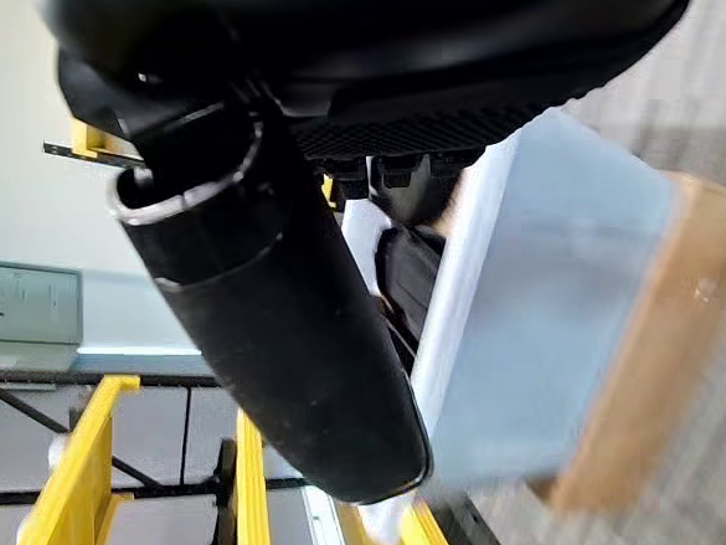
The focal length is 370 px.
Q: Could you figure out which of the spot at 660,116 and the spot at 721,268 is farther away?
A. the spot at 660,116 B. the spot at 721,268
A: A
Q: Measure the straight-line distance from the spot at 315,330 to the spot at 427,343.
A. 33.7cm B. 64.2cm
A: A
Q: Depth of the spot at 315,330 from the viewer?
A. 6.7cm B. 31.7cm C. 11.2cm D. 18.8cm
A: A
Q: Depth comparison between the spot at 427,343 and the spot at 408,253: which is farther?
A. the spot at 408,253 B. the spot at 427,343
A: A
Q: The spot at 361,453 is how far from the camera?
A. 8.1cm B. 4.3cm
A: A
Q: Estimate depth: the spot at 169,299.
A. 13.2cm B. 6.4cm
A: B
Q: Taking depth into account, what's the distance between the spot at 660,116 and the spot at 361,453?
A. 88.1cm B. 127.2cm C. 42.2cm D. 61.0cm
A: A
